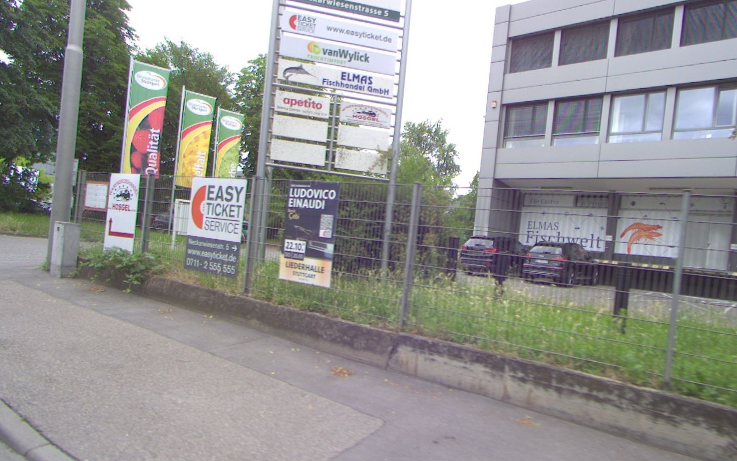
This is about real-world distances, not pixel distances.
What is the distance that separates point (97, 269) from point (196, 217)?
1.83 meters

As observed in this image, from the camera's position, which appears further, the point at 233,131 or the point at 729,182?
the point at 233,131

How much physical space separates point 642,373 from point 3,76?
2323 centimetres

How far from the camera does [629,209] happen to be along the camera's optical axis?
21635 millimetres

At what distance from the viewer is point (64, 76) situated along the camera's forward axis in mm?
9329

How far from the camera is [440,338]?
4924mm

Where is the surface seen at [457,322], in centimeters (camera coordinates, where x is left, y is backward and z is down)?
(-97, -514, 95)

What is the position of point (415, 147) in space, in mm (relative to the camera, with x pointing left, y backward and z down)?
(-811, -8387, -1355)

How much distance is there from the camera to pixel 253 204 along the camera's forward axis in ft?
21.5

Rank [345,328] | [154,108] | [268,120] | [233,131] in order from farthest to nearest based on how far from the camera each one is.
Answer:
[233,131] > [154,108] > [268,120] > [345,328]

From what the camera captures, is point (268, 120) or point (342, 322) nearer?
point (342, 322)

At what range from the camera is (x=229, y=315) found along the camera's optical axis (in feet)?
21.1

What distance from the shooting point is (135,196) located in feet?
27.3

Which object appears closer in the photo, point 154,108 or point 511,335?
point 511,335

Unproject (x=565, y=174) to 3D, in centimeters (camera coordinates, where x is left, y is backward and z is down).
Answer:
(-869, -2093, -238)

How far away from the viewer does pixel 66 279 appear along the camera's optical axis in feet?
28.5

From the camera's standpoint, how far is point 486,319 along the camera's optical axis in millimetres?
5409

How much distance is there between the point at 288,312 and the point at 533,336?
9.25 ft

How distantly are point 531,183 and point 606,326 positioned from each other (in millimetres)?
19029

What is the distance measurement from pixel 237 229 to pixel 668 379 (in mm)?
5261

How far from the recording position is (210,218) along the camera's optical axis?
23.3 feet

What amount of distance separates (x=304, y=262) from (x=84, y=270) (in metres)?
4.87

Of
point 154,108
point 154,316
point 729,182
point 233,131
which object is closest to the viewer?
point 154,316
